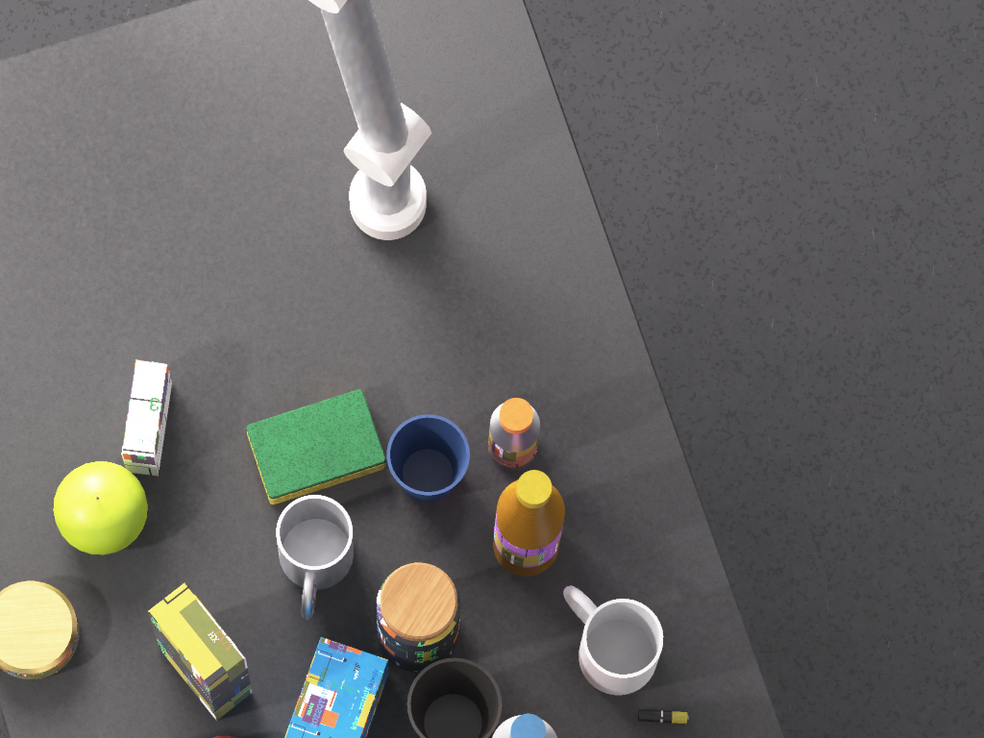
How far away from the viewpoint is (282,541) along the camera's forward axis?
372.7cm

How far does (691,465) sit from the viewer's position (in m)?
4.413

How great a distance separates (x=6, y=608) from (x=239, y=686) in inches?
8.94

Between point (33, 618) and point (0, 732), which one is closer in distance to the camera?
point (33, 618)

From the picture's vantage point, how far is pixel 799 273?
4470 millimetres

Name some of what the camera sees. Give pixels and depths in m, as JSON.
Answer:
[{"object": "bottle", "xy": [513, 434], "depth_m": 3.660}, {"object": "sponge", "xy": [316, 447], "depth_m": 3.734}]

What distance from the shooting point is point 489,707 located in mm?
3655

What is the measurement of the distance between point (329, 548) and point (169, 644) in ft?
0.712

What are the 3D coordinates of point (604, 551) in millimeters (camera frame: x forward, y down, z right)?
(3746, 166, 103)

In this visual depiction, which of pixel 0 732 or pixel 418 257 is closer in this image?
pixel 418 257

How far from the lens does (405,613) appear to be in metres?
3.572

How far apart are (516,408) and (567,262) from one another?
21.8cm

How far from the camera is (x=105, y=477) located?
3678mm

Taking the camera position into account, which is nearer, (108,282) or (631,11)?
(108,282)

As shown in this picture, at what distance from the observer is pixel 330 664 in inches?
143.43

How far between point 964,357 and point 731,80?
1.310ft

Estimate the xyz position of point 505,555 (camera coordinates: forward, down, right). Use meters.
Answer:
(3.687, 0.167, 0.012)

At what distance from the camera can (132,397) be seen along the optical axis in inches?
145.54
